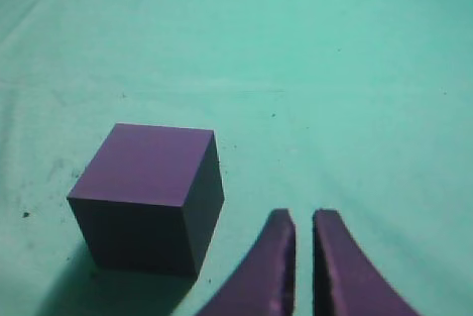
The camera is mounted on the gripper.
(1) Say whether the arm needs to shift left or right to align with the cube block.
Solution: left
(2) How far must the jaws travel forward to reach the level of the cube block (centimeters)?
Solution: 8.7
(3) How far back from the lens is the green cloth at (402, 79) (centimeters)?
Solution: 38.8
(4) Do you need to move left to be aligned with the green cloth?
Solution: No.
